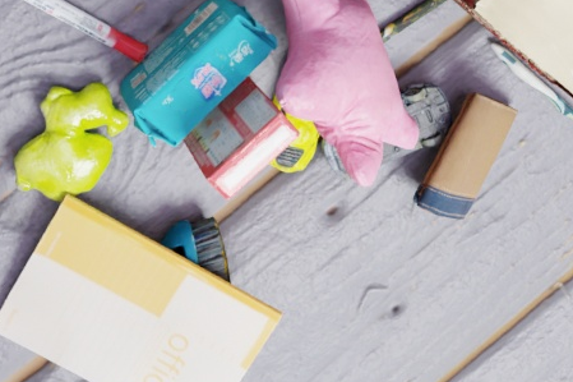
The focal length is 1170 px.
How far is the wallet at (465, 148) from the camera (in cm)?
104.9
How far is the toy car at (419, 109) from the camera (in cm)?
103.7
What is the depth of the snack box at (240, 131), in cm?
93.3
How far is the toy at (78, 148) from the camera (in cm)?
96.2
